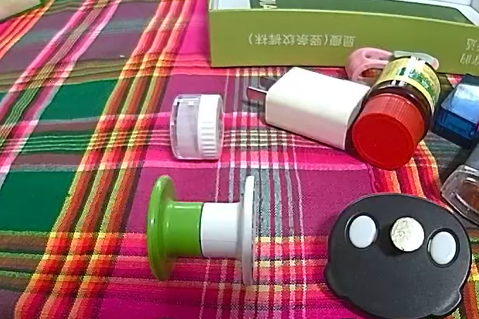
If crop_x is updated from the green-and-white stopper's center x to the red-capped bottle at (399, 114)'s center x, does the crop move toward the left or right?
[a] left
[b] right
b
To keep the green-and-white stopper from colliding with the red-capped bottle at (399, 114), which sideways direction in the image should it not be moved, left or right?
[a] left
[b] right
b
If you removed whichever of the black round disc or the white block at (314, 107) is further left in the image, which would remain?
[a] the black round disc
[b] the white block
a
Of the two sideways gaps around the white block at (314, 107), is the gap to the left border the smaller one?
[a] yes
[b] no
b
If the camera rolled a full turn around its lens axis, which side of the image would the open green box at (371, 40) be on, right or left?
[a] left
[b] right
b
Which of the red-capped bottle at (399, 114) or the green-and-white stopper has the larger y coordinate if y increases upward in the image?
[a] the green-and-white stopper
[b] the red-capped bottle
b
